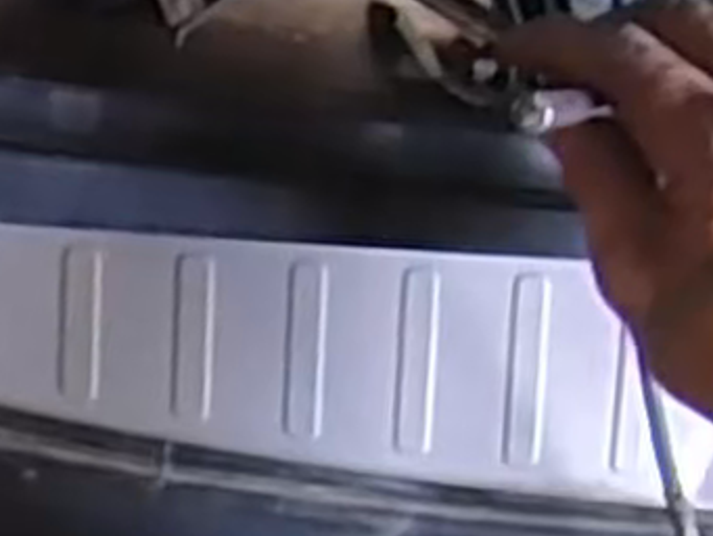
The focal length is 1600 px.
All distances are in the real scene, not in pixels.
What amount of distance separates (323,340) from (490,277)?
0.06m

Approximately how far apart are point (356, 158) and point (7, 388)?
162mm

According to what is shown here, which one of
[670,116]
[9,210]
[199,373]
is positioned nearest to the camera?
[670,116]

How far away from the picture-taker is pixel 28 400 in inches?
22.59

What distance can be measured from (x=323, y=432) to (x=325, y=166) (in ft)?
0.41

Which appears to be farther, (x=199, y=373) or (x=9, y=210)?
(x=199, y=373)

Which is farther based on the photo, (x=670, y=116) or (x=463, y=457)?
(x=463, y=457)

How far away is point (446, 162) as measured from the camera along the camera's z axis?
50.4 centimetres

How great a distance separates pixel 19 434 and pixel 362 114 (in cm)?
18.5

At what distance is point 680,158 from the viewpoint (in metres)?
0.40

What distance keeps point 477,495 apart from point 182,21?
207 millimetres

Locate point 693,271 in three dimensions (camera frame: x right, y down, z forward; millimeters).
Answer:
(85, 1, 407)

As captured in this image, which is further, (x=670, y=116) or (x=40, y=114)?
(x=40, y=114)

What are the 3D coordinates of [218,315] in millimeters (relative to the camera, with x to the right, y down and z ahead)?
(-49, 17, 575)

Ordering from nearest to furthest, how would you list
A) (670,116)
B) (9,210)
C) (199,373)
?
(670,116) < (9,210) < (199,373)

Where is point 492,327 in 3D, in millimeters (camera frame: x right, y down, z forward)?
(49, 21, 584)

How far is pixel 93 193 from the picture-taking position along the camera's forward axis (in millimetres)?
489

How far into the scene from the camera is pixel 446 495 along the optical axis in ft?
2.00

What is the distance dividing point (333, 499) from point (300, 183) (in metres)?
0.16

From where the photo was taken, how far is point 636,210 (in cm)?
41.7

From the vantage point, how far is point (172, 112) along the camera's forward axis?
511 mm

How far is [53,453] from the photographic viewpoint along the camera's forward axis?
0.60m

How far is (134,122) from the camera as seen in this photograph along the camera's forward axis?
509 millimetres
